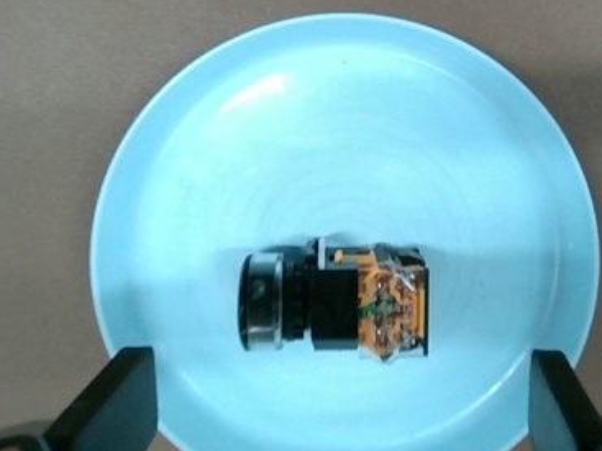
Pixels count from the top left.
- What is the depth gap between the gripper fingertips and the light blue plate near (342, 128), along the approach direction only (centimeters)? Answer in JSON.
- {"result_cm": 7.8}
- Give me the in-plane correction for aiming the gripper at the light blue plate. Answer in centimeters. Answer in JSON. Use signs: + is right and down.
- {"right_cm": -0.5, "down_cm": -6.2}
